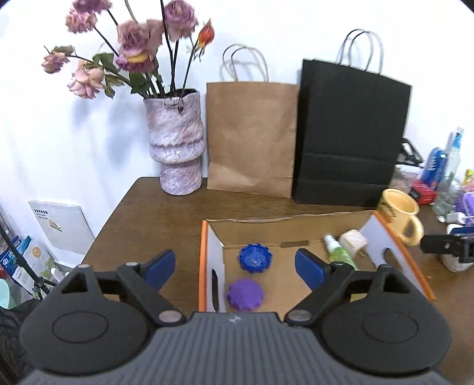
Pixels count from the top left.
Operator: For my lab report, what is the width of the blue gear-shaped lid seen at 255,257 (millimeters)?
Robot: around 54 mm
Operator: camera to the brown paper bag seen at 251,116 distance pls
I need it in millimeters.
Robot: around 463 mm
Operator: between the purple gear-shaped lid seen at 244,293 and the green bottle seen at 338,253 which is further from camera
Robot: the green bottle
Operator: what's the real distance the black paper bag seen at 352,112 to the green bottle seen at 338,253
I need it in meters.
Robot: around 0.283 m
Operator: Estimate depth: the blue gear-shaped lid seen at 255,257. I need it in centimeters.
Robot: around 35.3 cm
